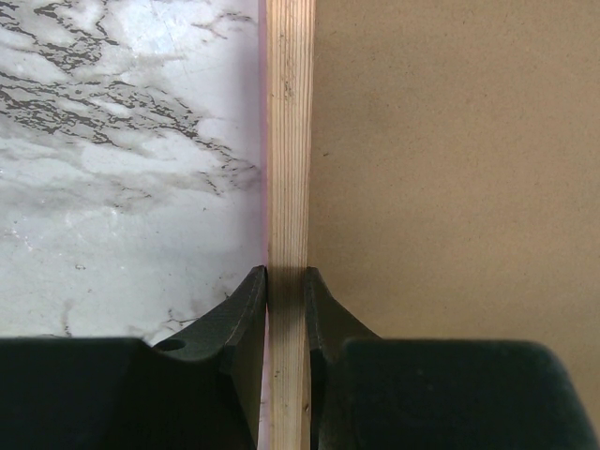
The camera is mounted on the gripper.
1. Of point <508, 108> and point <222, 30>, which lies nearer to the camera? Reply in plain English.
Point <222, 30>, by the look of it.
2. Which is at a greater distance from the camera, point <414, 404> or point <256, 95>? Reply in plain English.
That would be point <256, 95>.
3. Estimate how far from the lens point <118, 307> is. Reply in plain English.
Maybe 0.152 m.
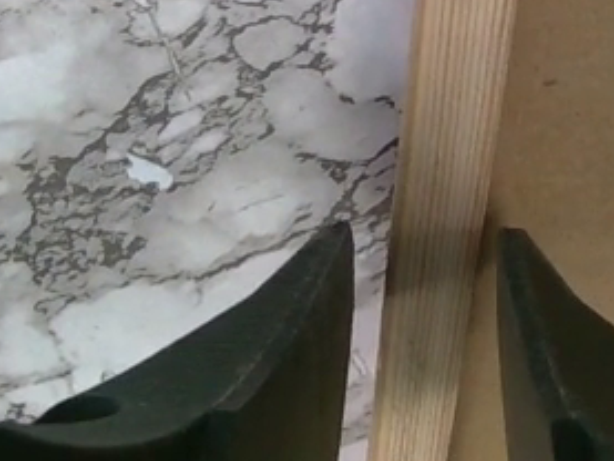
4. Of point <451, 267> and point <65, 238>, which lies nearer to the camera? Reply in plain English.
Point <451, 267>, by the look of it.
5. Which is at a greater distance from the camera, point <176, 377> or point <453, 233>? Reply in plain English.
That would be point <453, 233>.
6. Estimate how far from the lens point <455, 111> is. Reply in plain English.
Maybe 0.139 m.
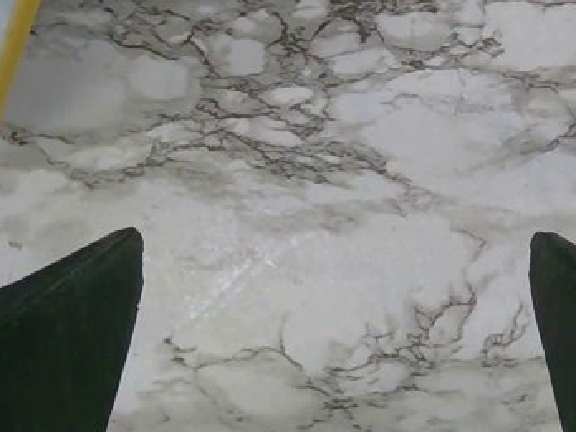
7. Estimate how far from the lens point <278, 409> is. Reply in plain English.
Maybe 0.309 m.
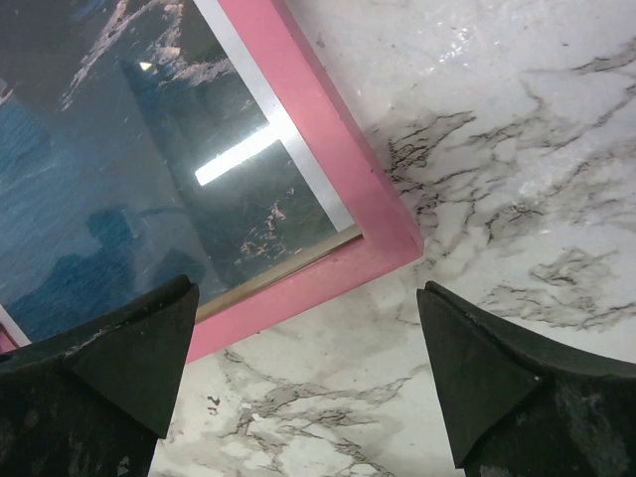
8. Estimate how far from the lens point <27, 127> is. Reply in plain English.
Maybe 0.228 m.
